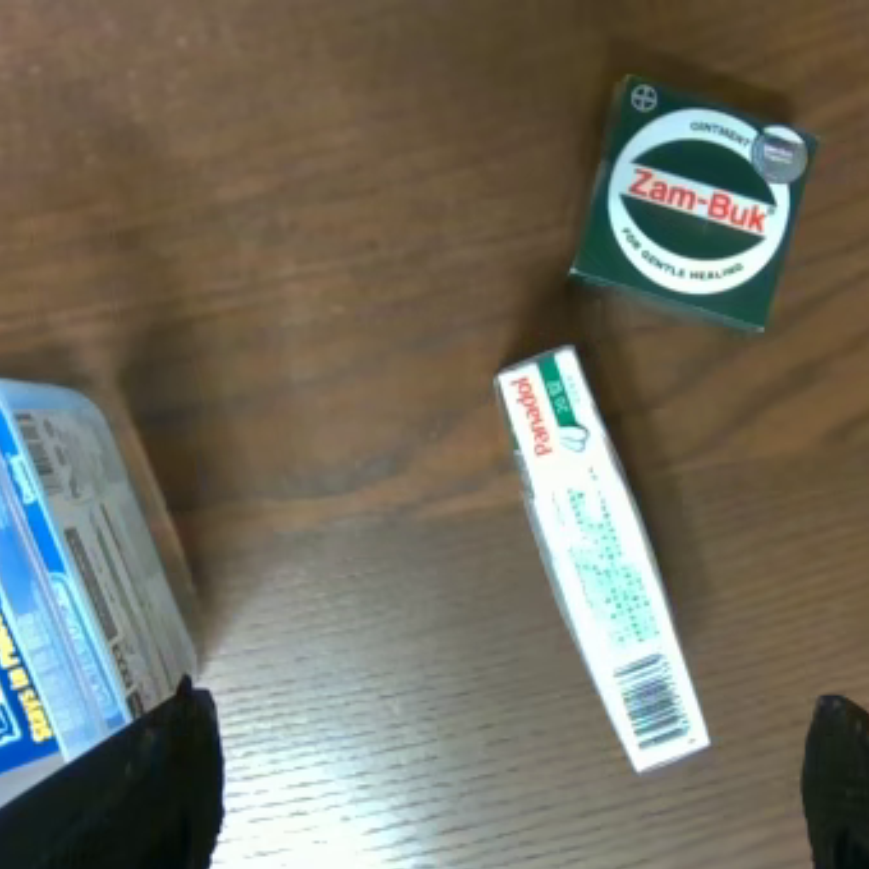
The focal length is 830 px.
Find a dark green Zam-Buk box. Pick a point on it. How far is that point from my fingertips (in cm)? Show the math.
Where the fingertips would meet: pixel (509, 761), depth ≈ 9.5 cm
Dark green Zam-Buk box: pixel (704, 169), depth ≈ 25.0 cm
Ahead = object depth − fingertip depth = 25.0 − 9.5 = 15.5 cm
Right of the fingertips ≈ 5.8 cm
Down from the fingertips ≈ -12.2 cm
Distance = √(ahead² + right² + down²) = √(15.5² + 5.8² + (-12.2)²) = 20.6 cm
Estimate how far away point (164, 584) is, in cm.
26.1
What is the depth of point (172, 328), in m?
0.270
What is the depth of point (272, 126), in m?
0.268
